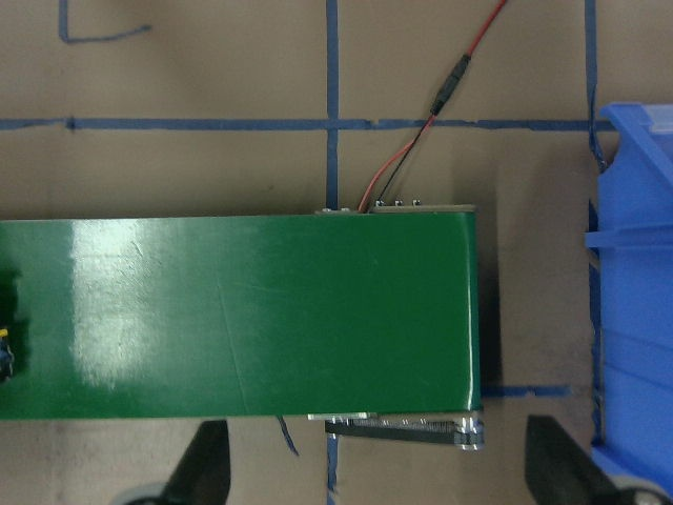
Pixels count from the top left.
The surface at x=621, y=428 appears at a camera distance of 41 centimetres.
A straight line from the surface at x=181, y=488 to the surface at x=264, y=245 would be 27 centimetres long.
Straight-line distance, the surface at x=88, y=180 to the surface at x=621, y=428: 51 centimetres.
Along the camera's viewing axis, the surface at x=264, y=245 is 37 centimetres out.
